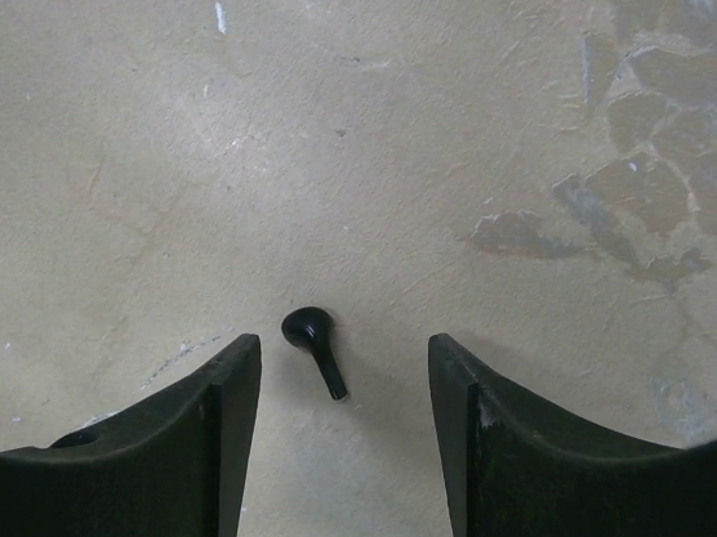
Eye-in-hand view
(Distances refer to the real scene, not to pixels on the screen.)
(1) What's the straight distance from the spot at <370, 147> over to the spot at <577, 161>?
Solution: The distance separating the spot at <370, 147> and the spot at <577, 161> is roughly 6 cm.
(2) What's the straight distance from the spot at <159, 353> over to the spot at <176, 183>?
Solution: The distance separating the spot at <159, 353> and the spot at <176, 183> is roughly 6 cm.
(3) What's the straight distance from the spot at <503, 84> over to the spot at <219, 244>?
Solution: The distance separating the spot at <503, 84> and the spot at <219, 244> is roughly 10 cm.
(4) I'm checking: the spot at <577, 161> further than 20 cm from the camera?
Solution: No
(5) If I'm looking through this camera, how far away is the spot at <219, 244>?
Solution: The camera depth at the spot at <219, 244> is 17 cm.
